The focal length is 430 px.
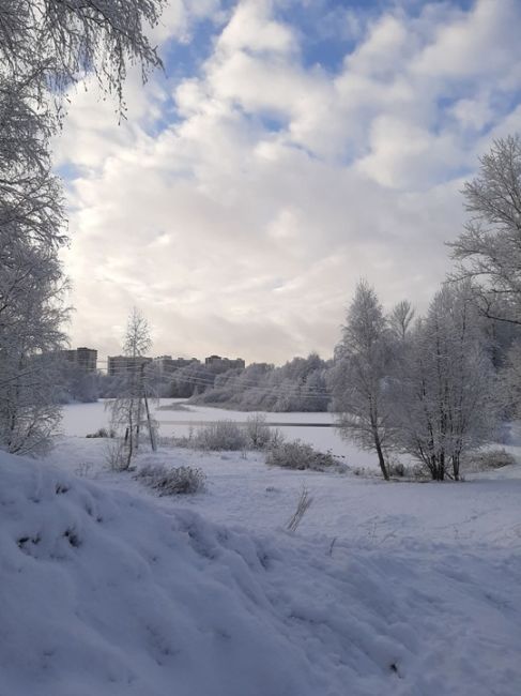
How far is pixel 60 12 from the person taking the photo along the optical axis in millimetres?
3812

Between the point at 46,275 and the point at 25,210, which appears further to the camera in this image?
the point at 46,275

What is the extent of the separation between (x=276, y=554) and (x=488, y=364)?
56.9 ft

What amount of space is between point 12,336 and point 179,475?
6172mm

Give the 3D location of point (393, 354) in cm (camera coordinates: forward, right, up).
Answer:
(1794, 549, -29)

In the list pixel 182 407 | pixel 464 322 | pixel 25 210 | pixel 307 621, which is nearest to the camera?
pixel 307 621

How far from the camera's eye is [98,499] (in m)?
3.43

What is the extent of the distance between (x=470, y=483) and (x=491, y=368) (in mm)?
5907

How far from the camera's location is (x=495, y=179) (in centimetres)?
1331

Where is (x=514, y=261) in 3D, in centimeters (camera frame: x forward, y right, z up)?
(1292, 756, 257)

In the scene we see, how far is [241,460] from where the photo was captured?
74.3ft

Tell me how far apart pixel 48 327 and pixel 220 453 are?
44.6ft

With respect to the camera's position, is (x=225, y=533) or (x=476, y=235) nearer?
(x=225, y=533)

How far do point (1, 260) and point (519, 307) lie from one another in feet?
45.7

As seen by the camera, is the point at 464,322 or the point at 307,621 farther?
the point at 464,322

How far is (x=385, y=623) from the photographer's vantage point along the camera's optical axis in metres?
3.46

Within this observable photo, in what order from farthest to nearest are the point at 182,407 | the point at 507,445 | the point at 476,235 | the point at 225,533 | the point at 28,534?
the point at 182,407 → the point at 507,445 → the point at 476,235 → the point at 225,533 → the point at 28,534

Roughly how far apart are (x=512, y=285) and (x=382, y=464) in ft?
27.1

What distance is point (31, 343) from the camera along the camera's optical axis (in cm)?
1284

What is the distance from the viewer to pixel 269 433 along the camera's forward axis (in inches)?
1166

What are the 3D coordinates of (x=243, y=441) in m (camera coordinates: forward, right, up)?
(28.98, -1.14, -6.26)

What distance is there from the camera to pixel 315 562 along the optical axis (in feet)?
13.3

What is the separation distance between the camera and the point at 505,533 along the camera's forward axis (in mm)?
7406
